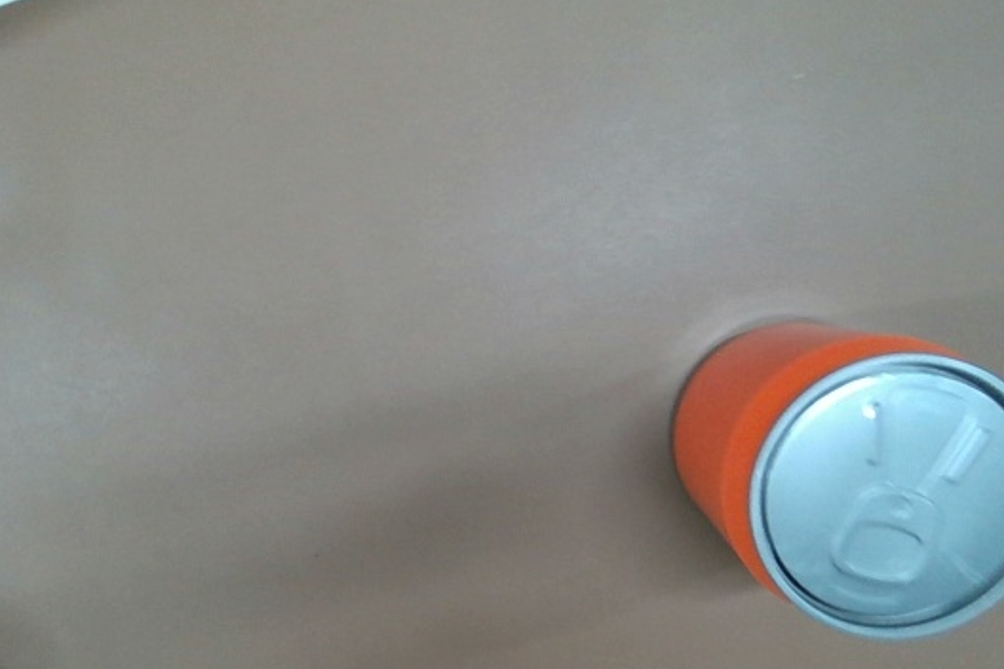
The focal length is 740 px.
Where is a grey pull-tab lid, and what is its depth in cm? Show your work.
Position in the image: (904, 487)
Edge pixels: (904, 354), (904, 635)
Span in the image = 635 - 354 = 281 px
Physical span ≈ 16.5 cm
Depth = focal length × physical span / span in the image = 740 × 16.5 / 281 = 43.5 cm
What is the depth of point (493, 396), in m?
0.627
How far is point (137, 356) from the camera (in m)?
0.644
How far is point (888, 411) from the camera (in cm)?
40.6
